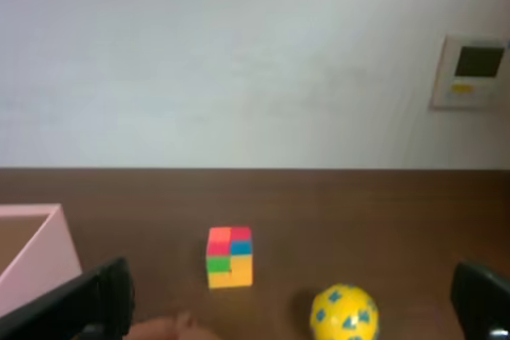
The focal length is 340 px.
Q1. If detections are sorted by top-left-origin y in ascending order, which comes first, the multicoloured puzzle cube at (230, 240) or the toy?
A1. the multicoloured puzzle cube

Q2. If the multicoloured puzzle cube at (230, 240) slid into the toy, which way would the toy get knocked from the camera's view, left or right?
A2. right

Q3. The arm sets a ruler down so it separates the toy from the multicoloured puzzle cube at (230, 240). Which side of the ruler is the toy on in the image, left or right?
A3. right

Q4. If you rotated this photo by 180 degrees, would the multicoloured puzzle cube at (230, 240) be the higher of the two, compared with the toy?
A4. no

